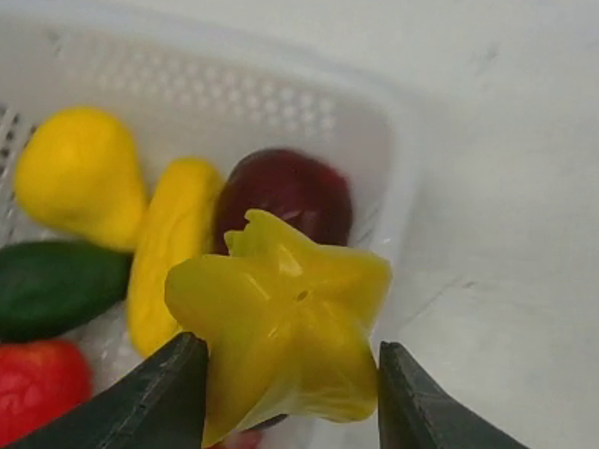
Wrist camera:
- Tell me how far into the scene point x=90, y=95 sits, measured from the camera.
- 39.3 centimetres.
- Need depth of point x=0, y=361 from the camera.
- 34.5 centimetres.
- which one is more distant point x=60, y=210 or point x=371, y=369
- Point x=60, y=210.
- what depth is point x=459, y=52 at
- 42.3 centimetres.
- How much farther than point x=3, y=20 is point x=387, y=26 from the camera?
- 7.7 centimetres.
- What's the straight distance from point x=459, y=52 over to point x=387, y=26?
- 4.9 centimetres.
